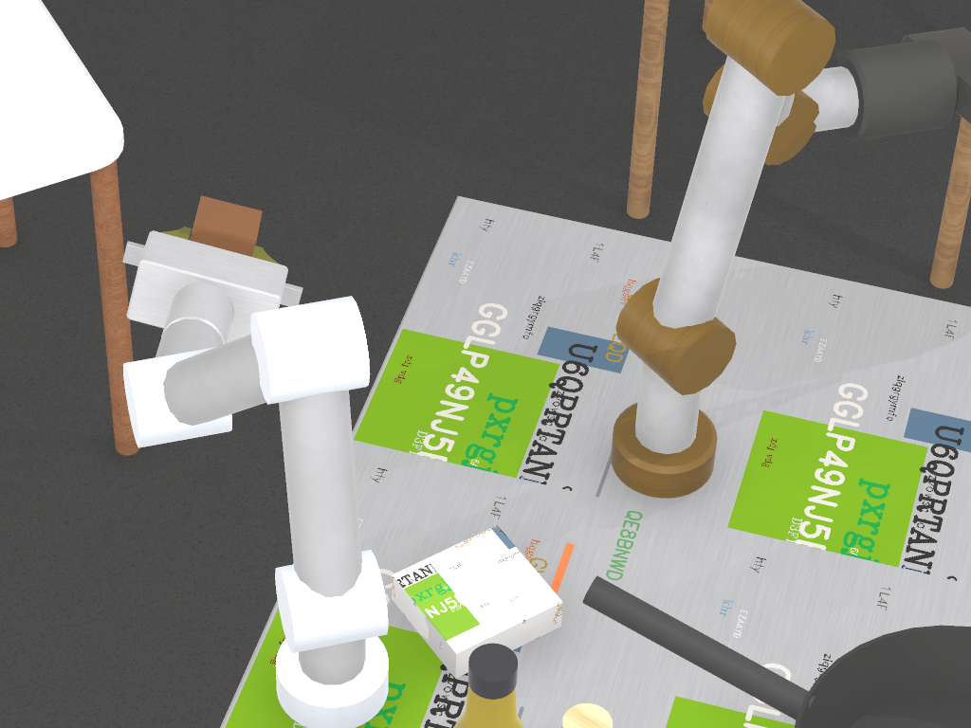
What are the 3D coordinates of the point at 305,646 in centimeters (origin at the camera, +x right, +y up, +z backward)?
(-12.1, -18.9, -191.1)

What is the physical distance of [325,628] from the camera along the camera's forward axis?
1905mm

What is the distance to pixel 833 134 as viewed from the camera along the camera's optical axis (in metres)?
3.621

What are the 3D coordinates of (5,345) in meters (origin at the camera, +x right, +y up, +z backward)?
(-0.559, 0.022, -3.312)

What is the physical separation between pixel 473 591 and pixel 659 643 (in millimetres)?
144

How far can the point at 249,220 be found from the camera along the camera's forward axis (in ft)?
7.079

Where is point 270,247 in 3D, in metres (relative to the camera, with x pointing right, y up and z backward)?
(-0.260, 0.140, -3.442)

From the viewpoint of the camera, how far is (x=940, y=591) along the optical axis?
2.081m

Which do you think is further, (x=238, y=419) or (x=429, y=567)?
(x=238, y=419)

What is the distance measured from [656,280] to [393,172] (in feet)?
4.960

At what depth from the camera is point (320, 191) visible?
3516 millimetres

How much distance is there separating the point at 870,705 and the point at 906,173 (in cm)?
166.7

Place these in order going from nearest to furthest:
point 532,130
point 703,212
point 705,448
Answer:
point 703,212 → point 705,448 → point 532,130

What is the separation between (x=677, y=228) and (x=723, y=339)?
95 millimetres

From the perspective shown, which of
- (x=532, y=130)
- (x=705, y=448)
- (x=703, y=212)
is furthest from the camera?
(x=532, y=130)

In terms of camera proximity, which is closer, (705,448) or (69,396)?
(705,448)

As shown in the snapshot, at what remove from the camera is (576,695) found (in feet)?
6.574

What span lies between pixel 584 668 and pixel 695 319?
0.260m

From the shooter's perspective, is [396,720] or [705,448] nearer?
[396,720]

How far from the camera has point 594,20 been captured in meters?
3.770

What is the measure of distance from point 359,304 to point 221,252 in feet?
4.191

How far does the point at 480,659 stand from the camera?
172.9 centimetres

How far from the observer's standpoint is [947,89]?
7.042ft
